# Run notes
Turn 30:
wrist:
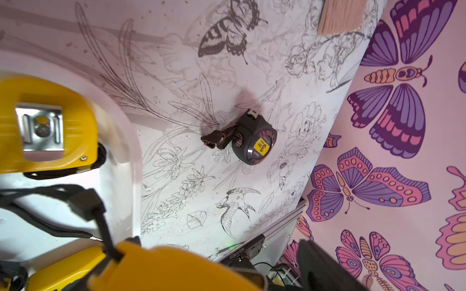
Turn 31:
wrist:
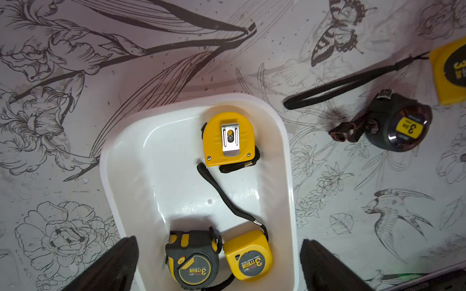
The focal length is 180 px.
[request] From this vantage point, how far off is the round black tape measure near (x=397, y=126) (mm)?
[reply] Depth: 218mm.
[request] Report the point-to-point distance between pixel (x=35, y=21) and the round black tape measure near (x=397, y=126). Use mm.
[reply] Somewhere around 393mm.
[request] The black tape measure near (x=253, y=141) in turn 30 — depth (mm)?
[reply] That's 217mm.
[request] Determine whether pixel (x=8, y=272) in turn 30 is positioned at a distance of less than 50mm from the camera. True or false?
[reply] false
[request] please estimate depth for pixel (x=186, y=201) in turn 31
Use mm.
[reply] Estimated at 229mm.
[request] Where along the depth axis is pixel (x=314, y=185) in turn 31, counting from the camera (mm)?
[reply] Its depth is about 261mm.
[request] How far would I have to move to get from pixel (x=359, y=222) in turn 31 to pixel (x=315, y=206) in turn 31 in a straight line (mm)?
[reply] Just about 82mm.
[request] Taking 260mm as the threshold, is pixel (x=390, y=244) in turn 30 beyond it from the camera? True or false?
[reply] true
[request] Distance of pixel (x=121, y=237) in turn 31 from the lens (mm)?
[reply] The depth is 156mm.
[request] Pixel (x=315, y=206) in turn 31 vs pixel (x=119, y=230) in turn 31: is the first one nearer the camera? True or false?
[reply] false
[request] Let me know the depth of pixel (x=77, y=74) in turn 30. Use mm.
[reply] The camera is 117mm from pixel (x=77, y=74) in turn 30.
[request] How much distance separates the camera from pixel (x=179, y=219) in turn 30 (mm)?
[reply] The depth is 255mm.
